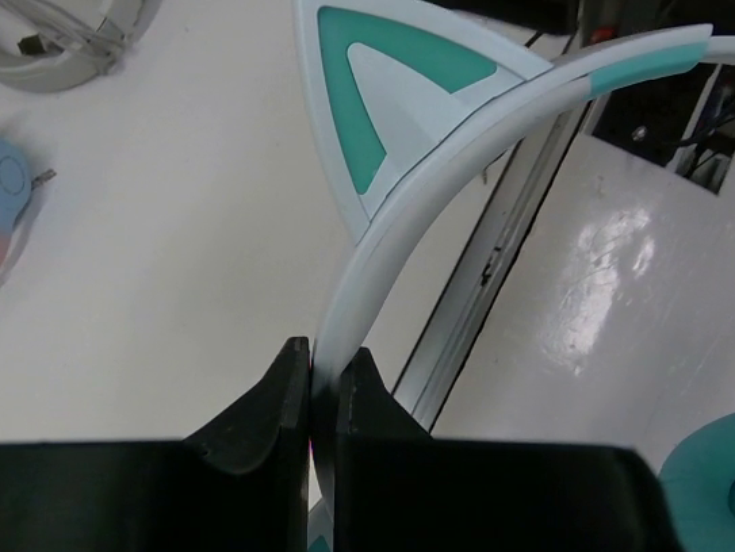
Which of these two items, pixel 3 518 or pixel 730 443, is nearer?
pixel 3 518

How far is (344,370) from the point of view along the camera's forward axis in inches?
4.51

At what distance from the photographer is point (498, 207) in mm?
472

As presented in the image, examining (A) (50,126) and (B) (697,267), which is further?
(A) (50,126)

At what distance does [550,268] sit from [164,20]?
44.4 cm

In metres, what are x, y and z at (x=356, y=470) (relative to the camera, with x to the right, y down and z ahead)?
(-0.001, 0.012, 0.033)

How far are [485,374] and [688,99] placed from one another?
0.999ft

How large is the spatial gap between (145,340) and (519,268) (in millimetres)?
326

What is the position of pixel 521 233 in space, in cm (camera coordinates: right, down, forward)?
(13.4, -3.7, 46.6)

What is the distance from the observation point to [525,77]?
10.8cm

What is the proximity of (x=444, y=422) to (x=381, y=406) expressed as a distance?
1.145ft

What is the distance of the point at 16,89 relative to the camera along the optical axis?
1.706 feet

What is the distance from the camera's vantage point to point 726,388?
1.384ft

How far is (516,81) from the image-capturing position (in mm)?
109

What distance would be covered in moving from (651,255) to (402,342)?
221 millimetres

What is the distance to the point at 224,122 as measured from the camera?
503 mm

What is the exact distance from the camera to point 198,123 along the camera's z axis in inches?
19.81

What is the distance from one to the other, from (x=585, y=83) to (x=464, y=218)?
365 mm

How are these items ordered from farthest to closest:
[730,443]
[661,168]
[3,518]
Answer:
[661,168], [730,443], [3,518]

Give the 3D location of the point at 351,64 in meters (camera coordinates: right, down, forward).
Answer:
(-0.003, -0.043, 0.109)

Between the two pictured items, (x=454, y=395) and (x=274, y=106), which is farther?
(x=274, y=106)

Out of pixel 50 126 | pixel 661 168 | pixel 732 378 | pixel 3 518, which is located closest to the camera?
pixel 3 518

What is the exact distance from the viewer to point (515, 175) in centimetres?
47.9
